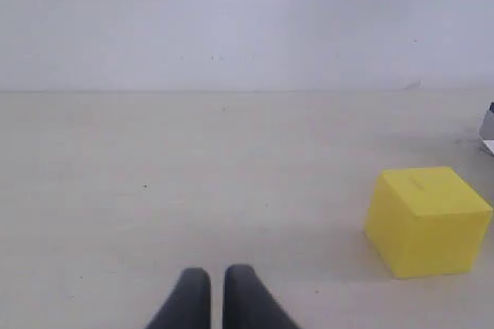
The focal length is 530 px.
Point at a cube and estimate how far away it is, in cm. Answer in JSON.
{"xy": [425, 220], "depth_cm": 36.4}
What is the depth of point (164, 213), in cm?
44.9
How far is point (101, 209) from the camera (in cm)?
45.0
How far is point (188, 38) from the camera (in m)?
0.637
